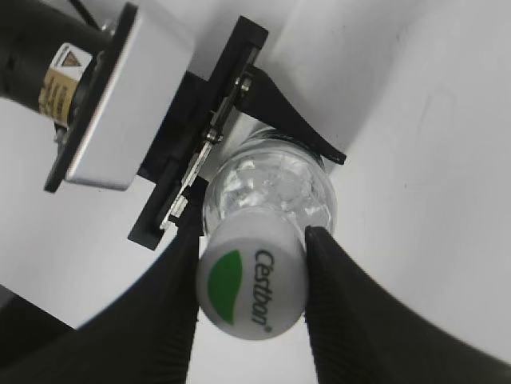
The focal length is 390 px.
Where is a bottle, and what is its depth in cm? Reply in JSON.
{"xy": [272, 190], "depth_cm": 15.7}
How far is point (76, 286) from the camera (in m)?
0.33
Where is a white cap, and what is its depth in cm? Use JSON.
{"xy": [252, 282], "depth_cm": 10.5}
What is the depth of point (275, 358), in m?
0.32
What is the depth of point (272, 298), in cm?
10.5
